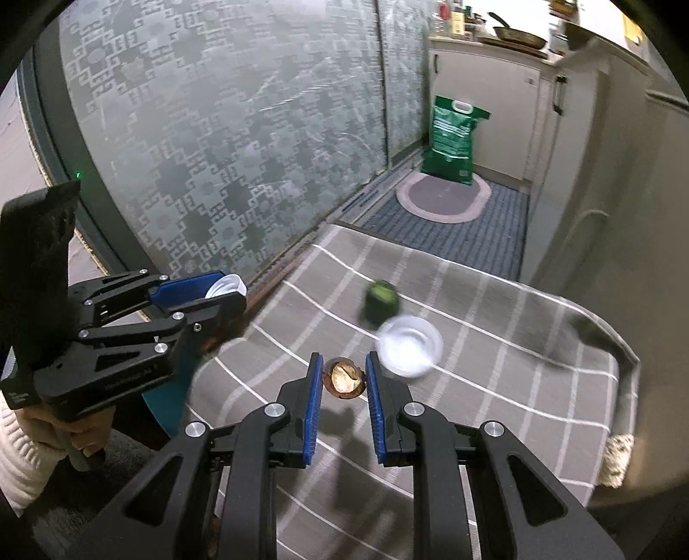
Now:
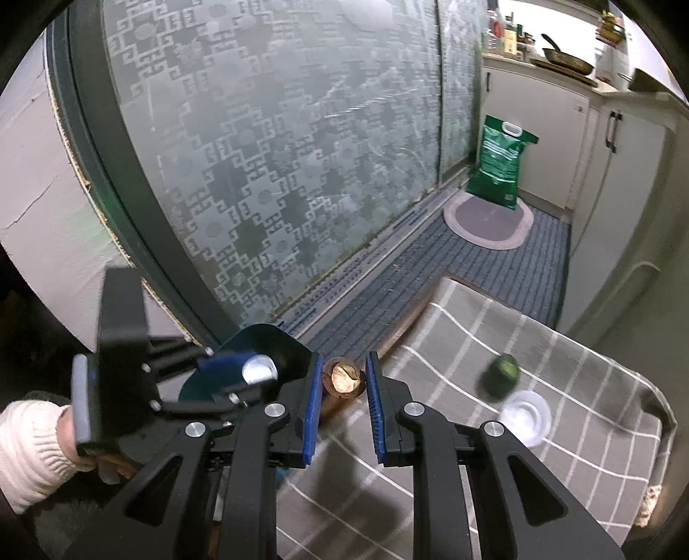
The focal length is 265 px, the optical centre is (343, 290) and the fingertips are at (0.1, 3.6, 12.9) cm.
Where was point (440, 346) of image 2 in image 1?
[318, 280]
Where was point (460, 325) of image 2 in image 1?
[341, 261]
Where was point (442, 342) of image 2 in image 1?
[321, 276]
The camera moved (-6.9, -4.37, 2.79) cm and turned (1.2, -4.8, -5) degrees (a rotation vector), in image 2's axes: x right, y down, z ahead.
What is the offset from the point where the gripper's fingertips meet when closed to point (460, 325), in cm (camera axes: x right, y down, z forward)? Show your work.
Match in image 1: (341, 261)
Lens distortion: too large to triangulate
Estimated depth ≈ 18.3 cm
Right of the camera ≈ 8.7 cm
Down from the camera ≈ 2.6 cm
From the fingertips = (right, down, depth) − fingertips = (8.7, 2.6, 18.3) − (0.1, 3.6, 12.9) = (8.6, -1.0, 5.4) cm
Between the fingers? no
